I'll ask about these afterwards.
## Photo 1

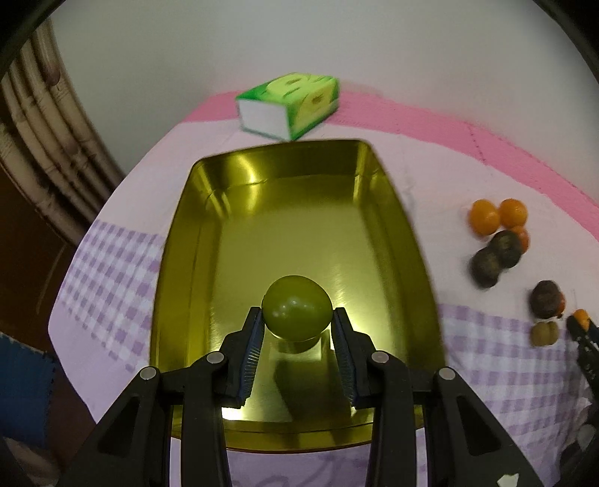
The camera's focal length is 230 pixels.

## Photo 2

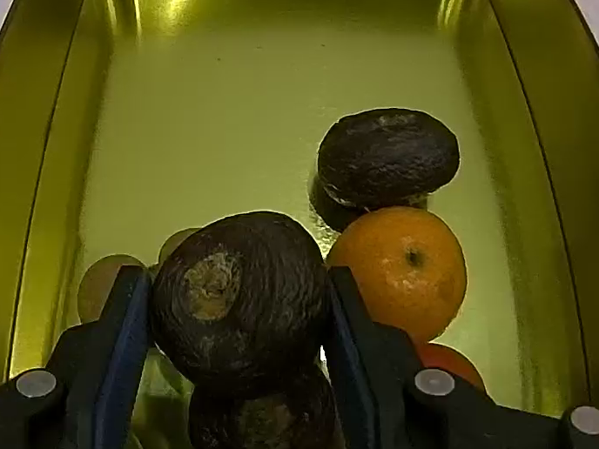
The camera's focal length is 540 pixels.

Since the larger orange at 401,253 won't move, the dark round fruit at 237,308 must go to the right in the image to meet it.
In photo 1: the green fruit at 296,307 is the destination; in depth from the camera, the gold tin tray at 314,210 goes closer
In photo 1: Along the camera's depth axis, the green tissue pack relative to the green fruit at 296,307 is farther.
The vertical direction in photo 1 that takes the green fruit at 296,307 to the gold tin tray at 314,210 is up.
